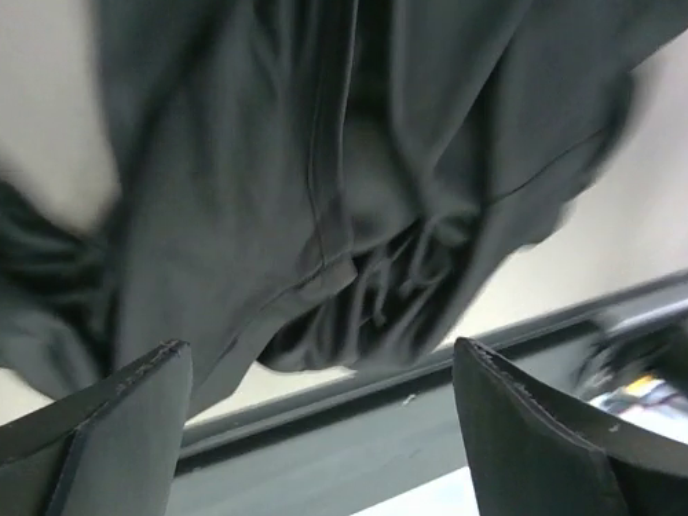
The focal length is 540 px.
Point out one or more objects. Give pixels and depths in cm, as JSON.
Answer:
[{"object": "black t-shirt", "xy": [337, 157], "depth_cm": 20.8}]

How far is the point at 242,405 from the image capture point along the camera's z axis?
30.4cm

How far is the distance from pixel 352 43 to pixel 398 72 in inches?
0.76

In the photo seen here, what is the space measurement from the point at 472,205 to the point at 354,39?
0.273 ft

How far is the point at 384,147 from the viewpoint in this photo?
212 mm

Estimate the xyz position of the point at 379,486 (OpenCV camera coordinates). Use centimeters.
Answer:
(2.8, 18.1, 41.8)

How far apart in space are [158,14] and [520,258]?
0.851ft

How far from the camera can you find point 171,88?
0.187 m

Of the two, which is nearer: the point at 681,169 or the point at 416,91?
the point at 416,91

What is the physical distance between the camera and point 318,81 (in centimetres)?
19.8

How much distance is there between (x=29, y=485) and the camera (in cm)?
6.5

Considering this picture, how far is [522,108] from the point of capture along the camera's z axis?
0.216m

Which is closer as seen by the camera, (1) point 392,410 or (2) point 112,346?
(2) point 112,346

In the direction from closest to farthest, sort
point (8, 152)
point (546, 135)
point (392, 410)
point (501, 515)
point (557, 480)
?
1. point (557, 480)
2. point (501, 515)
3. point (8, 152)
4. point (546, 135)
5. point (392, 410)

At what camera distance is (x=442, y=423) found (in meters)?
0.412

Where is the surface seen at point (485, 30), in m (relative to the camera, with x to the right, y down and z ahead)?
(0.049, -0.079, 0.193)

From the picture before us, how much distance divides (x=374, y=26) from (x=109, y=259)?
13.1cm

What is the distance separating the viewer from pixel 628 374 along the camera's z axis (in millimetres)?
516
